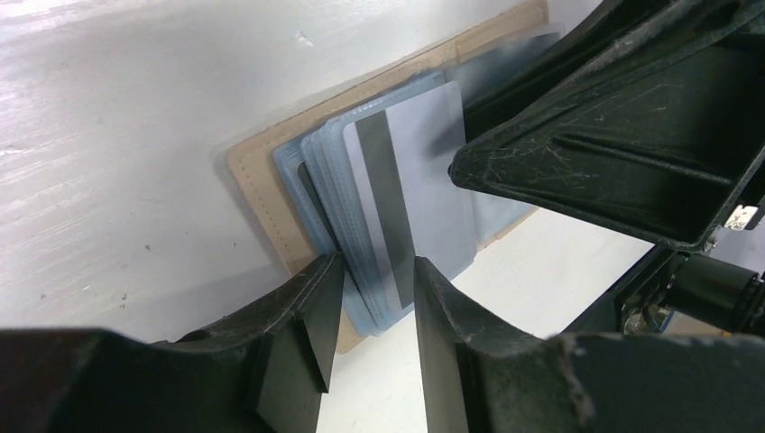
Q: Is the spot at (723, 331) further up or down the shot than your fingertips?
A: down
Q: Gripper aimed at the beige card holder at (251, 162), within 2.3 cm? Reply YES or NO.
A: NO
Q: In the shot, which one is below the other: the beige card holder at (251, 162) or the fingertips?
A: the fingertips
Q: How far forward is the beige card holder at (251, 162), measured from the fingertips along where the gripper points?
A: 14 mm
